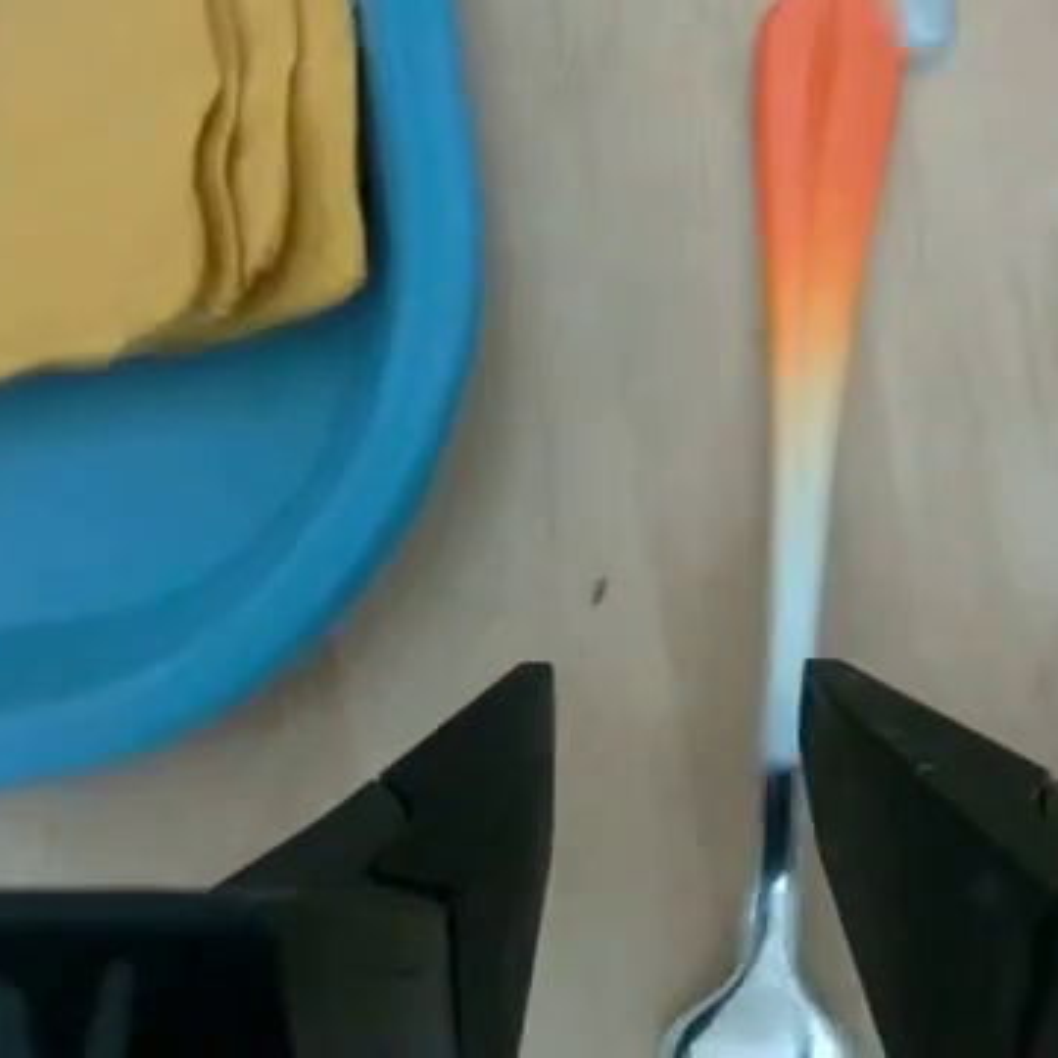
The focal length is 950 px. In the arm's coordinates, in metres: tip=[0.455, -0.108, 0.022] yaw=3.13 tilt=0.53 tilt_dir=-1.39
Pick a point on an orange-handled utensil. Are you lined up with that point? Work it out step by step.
Orange-handled utensil: pixel (821, 177)
Where the gripper would land: (678, 696)
Gap right in the picture ≈ 0.021 m
Gap up in the picture ≈ 0.075 m
Picture right, in the arm's axes = (cos(yaw), sin(yaw)) = (cos(3.13), sin(3.13)) = (-1.000, 0.012)
Picture up, in the arm's axes = (-sin(yaw), cos(yaw)) = (-0.012, -1.000)
Move = gap right · picture right + gap up · picture up = 0.021 · (-1.000, 0.012) + 0.075 · (-0.012, -1.000) = (-0.022, -0.075) m
Target = tip + move = (0.455, -0.108) + (-0.022, -0.075) = (0.433, -0.183) m
Distance to move = √((-0.022)² + (-0.075)²) = 0.078 m
Lined up (within 0.02 m)? 0.078 ≥ 0.02, so no
